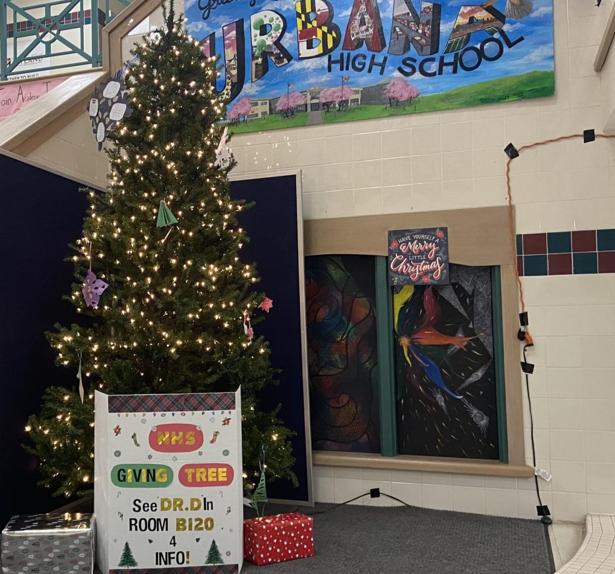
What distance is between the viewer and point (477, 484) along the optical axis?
13.6 feet

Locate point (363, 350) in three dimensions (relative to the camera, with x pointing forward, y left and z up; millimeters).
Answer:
(4454, -357, -404)

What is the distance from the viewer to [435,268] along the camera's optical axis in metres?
4.22

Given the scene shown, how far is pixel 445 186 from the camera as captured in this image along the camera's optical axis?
4246mm

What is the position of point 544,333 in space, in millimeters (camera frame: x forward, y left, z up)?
(4059, -1371, -270)

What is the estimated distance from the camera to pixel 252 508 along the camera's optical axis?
13.4ft

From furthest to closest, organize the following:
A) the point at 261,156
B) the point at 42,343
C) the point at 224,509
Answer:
the point at 261,156, the point at 42,343, the point at 224,509

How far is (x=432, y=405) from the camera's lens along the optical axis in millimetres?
4320

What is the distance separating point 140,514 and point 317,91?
2.81m

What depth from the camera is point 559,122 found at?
13.4ft

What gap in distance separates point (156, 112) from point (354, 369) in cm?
202

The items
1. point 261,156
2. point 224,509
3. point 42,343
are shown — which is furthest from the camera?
point 261,156

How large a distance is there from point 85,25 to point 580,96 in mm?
6702

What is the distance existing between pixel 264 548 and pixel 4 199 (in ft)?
7.25

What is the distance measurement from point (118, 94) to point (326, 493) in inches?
106

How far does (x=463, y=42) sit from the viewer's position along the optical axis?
4.22 metres

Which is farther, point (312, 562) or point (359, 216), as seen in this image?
point (359, 216)

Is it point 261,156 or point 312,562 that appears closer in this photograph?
point 312,562

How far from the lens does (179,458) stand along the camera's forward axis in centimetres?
311

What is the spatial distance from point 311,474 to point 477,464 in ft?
3.21

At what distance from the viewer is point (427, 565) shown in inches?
129

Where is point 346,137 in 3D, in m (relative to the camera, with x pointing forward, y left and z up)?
(4.44, -0.25, 0.97)

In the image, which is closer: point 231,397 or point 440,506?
point 231,397
